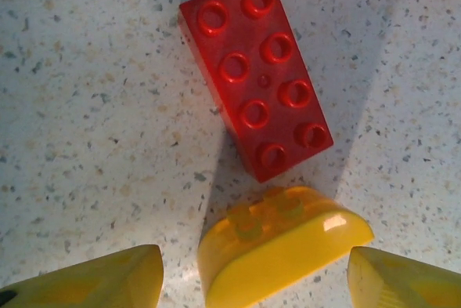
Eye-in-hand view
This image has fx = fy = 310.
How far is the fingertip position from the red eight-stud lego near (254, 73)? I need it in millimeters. The gap between the jaw tips and the red eight-stud lego near (254, 73) is about 59mm.
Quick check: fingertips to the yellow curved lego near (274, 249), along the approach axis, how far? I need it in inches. The yellow curved lego near (274, 249) lies ahead of the gripper tips, along the gripper axis, by 0.2in.
